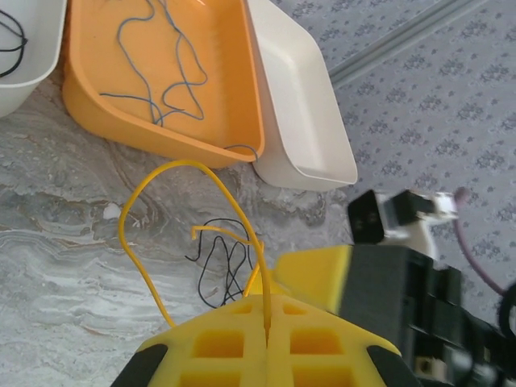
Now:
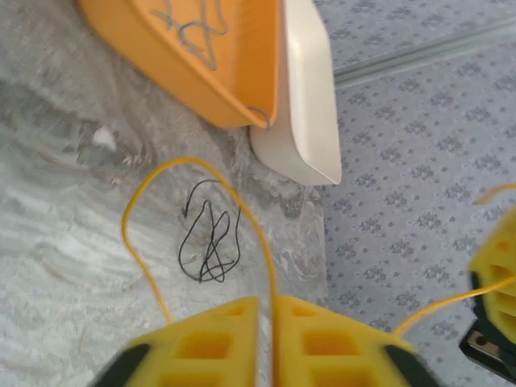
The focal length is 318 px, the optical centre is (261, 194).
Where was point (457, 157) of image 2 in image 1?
[481, 123]
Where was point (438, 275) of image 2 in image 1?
[487, 251]
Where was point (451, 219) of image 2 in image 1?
[489, 189]
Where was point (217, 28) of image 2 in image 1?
[196, 80]
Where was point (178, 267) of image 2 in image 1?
[201, 301]
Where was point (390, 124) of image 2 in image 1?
[403, 106]
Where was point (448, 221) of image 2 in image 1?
[486, 192]
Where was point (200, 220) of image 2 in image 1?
[214, 255]
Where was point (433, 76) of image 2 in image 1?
[437, 46]
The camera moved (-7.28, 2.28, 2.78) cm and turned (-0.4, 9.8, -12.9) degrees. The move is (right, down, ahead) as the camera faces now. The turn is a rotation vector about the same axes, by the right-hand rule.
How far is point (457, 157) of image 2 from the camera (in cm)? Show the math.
Same point in image 1: (481, 123)
Lens distortion: small
Without the rotation = (481, 123) rotated by (0.4, -9.8, 12.9) degrees = (418, 168)
Shift in x = 418 - 457 = -39 px
Pixels from centre = 418 - 261 = 157 px
Depth = (focal length * move right - pixels from centre * move ahead) / shift = (318 * (-7.28) - 157 * 2.78) / (-39) = (-2315.04 - 436.46) / (-39) = -2751.5 / (-39) = 70.6 cm
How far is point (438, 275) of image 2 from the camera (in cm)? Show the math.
Same point in image 1: (487, 251)
Lens distortion: small
Without the rotation = (487, 251) rotated by (0.4, -9.8, 12.9) degrees = (398, 282)
Shift in x = 398 - 438 = -40 px
Pixels from centre = 398 - 261 = 137 px
Depth = (focal length * move right - pixels from centre * move ahead) / shift = (318 * (-7.28) - 137 * 2.78) / (-40) = (-2315.04 - 380.86) / (-40) = -2695.9 / (-40) = 67.4 cm
